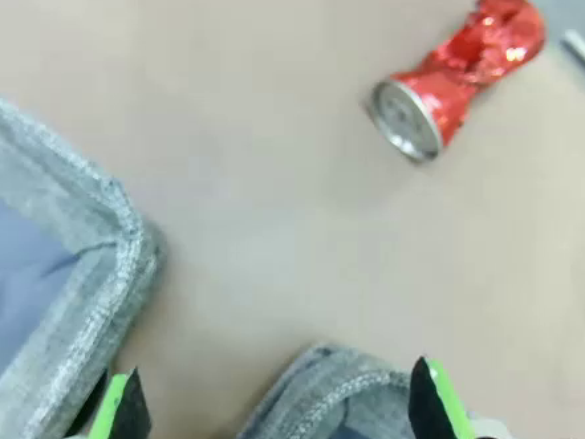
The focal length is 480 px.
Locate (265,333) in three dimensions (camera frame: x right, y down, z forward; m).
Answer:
(-0.013, 0.059, 0.247)

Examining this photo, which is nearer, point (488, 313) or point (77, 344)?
point (77, 344)

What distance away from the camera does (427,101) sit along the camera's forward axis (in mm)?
239

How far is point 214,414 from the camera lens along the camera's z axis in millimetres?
234

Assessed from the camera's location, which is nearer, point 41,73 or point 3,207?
point 3,207

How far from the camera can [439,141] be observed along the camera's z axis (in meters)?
0.246

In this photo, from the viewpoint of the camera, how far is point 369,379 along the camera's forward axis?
0.165 m

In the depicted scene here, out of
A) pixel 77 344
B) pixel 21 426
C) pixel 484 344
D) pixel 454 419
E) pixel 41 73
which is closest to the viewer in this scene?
pixel 454 419

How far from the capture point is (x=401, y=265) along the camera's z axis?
0.884ft

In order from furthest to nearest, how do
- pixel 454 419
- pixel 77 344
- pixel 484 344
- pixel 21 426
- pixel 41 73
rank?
pixel 484 344 → pixel 41 73 → pixel 21 426 → pixel 77 344 → pixel 454 419

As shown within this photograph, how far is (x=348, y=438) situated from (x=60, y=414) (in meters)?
0.146

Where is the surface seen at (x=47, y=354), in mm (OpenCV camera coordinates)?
(-121, 66, 213)

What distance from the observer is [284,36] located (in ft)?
0.929

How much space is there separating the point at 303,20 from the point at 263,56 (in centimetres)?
3.8

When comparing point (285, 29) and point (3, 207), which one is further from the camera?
point (285, 29)

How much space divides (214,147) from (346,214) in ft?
0.265

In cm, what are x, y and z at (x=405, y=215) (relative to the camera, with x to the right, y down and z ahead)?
(6.5, -0.3, 27.6)

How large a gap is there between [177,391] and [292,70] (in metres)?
0.190

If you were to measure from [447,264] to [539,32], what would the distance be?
0.156 m

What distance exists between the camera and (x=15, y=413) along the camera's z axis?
0.665 feet

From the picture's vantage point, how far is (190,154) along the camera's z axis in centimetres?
25.8

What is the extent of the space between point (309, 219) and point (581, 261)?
198 millimetres

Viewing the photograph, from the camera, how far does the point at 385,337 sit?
26.0cm
